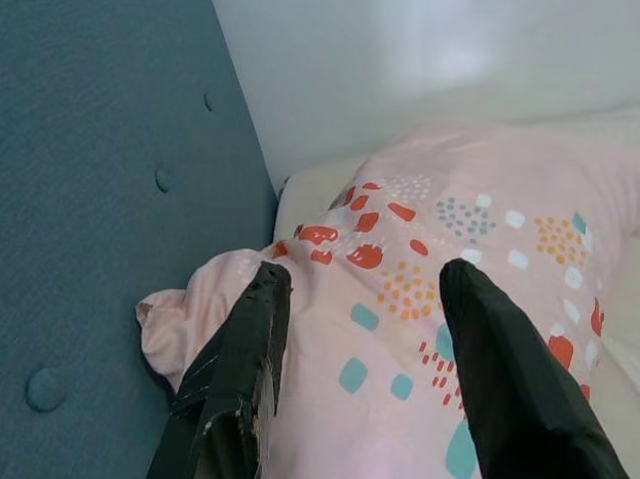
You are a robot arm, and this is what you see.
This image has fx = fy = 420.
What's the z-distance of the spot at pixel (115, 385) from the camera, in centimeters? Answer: 26.9 cm
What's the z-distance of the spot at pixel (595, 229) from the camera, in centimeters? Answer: 44.3 cm
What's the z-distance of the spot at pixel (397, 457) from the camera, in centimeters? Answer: 28.0 cm
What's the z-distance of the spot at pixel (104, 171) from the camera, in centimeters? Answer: 29.8 cm
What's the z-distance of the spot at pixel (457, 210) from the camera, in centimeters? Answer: 43.6 cm
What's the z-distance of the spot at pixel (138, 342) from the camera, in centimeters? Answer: 30.1 cm
